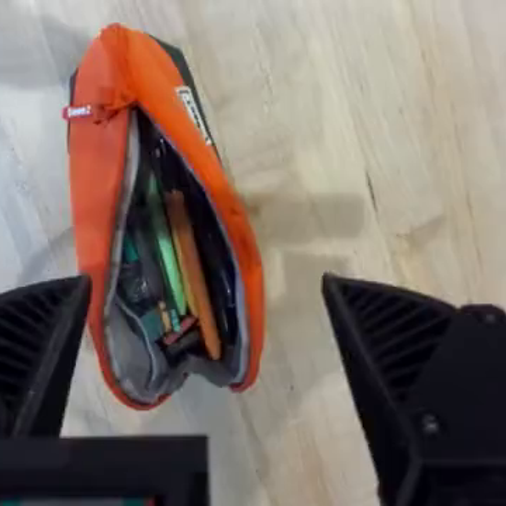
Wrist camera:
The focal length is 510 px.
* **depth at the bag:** 13 in
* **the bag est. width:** 4 in
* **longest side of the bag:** 8 in
